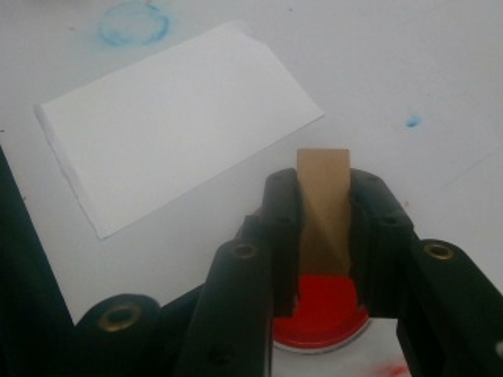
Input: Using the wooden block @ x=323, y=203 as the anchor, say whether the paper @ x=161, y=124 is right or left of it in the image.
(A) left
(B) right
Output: A
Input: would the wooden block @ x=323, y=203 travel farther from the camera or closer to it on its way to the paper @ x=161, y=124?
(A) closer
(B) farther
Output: B
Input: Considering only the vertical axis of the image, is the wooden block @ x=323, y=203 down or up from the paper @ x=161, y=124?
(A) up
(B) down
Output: B
